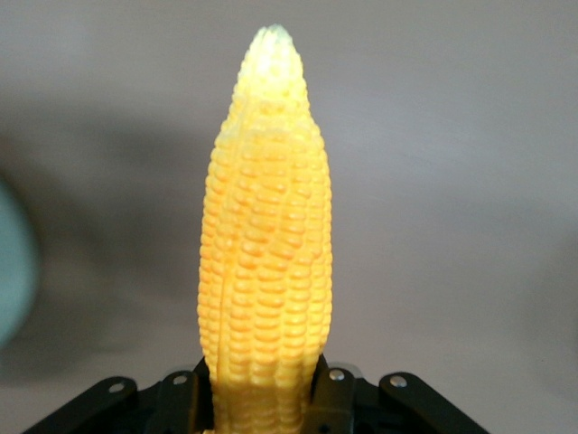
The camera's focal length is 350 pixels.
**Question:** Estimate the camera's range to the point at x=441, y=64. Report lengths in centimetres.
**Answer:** 32.9 cm

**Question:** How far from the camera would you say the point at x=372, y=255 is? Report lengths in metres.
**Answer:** 0.371 m

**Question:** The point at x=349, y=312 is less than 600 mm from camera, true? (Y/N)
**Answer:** Y

